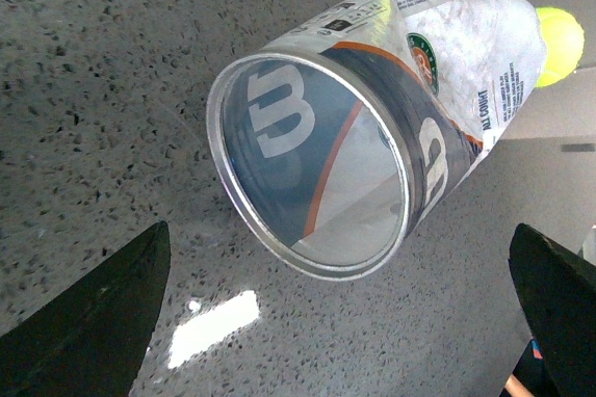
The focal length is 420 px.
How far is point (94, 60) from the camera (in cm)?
12.3
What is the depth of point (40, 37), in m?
0.113
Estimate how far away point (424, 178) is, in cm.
11.8
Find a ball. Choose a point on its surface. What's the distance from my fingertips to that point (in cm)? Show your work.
Where the fingertips would meet: pixel (334, 241), depth ≈ 10.2 cm
Ball: pixel (563, 35), depth ≈ 32.8 cm
Forward = object depth - fingertip depth = 32.8 - 10.2 = 22.6 cm
Right of the fingertips ≈ 20.3 cm
Down from the fingertips ≈ -11.5 cm
Total distance = √(forward² + right² + down²) = √(22.6² + 20.3² + (-11.5)²) = 32.5 cm
